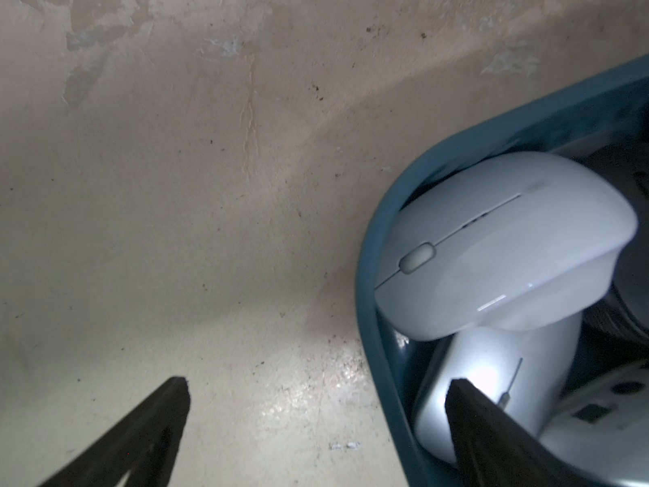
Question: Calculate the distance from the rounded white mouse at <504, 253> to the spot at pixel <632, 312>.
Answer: Approximately 7.3 cm

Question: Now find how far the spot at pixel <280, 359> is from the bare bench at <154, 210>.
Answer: Approximately 9.7 cm

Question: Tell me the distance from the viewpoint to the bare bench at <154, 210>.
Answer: Approximately 13.9 cm

